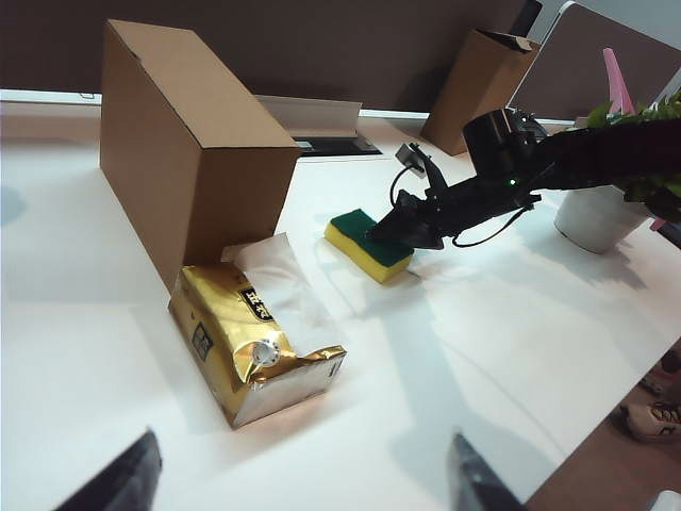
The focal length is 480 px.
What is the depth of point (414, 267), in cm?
66.6
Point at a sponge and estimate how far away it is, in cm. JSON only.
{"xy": [367, 242], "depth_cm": 61.8}
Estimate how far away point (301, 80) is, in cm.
85.5
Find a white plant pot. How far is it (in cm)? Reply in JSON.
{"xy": [592, 218], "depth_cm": 88.6}
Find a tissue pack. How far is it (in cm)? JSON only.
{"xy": [250, 346], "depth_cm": 37.9}
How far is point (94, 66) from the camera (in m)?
0.638
